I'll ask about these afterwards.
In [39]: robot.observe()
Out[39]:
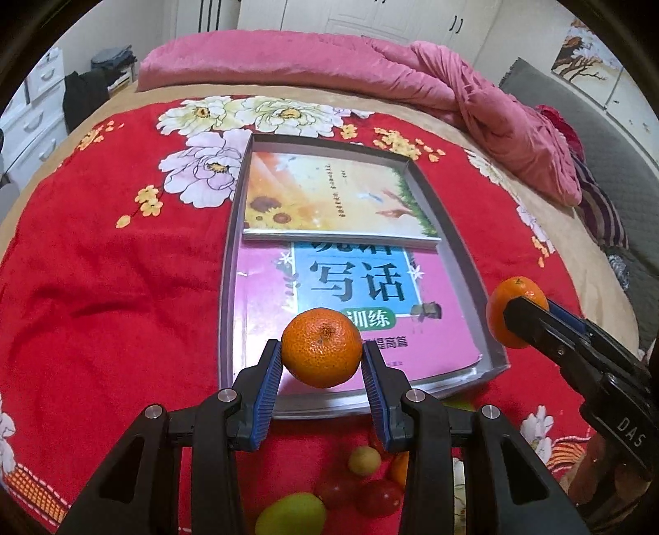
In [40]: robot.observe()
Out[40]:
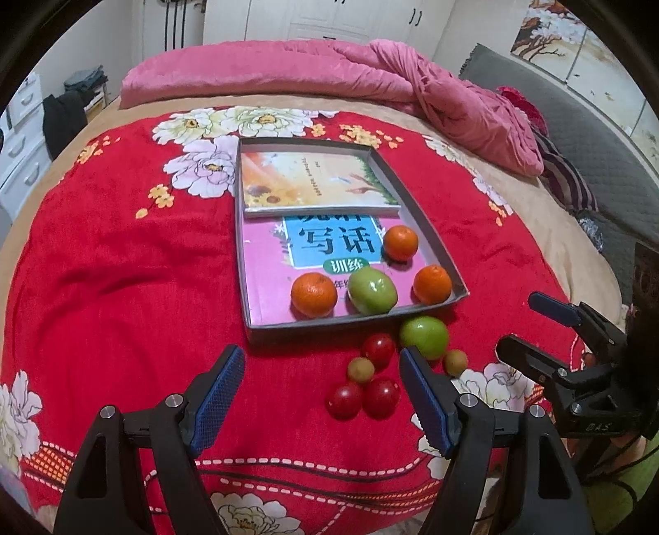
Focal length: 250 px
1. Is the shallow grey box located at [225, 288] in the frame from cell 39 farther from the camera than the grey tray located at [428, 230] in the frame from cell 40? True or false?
False
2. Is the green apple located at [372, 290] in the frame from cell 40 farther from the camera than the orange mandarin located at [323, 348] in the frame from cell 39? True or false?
True
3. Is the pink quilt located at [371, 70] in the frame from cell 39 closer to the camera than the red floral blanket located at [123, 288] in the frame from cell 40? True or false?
False
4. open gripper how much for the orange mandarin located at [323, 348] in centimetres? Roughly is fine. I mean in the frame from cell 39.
4 cm
